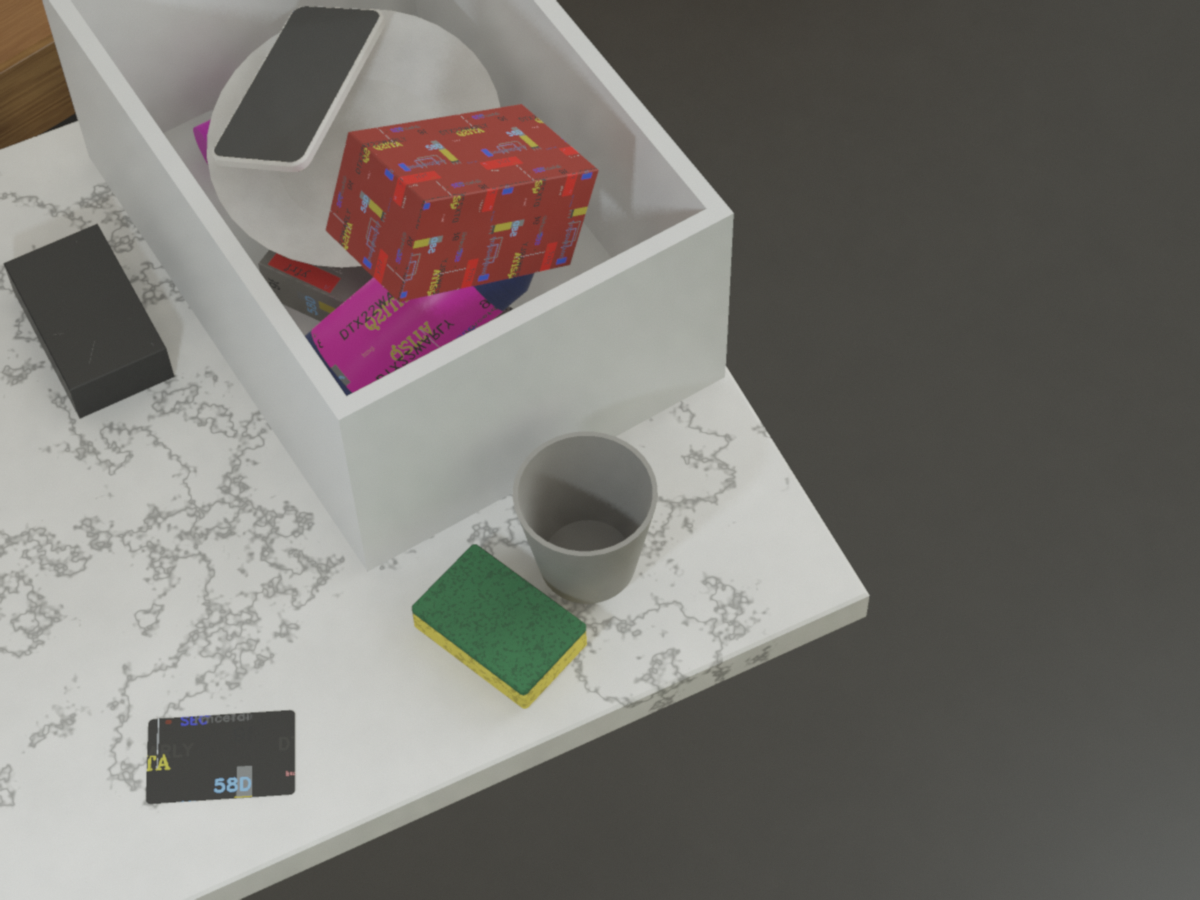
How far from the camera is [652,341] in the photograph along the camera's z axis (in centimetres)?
149.0

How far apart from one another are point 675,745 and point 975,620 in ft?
1.08

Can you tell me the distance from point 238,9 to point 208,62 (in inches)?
1.76

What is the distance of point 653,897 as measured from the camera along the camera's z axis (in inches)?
91.39

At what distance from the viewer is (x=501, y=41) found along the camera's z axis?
1610mm

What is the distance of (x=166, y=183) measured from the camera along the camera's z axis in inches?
58.02

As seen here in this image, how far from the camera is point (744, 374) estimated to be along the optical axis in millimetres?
2629

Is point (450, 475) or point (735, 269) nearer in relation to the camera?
point (450, 475)

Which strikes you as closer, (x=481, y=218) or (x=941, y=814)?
(x=481, y=218)

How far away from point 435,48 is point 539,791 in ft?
3.16

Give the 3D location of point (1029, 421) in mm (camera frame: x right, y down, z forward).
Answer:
(447, -30, 2593)

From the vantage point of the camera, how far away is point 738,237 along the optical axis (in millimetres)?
2725

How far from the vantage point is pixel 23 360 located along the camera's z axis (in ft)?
5.22

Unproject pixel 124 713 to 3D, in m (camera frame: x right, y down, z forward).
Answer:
(-0.278, 0.154, 1.457)

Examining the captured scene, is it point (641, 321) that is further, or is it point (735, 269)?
point (735, 269)

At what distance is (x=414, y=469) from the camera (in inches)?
56.92

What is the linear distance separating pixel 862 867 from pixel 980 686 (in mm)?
226
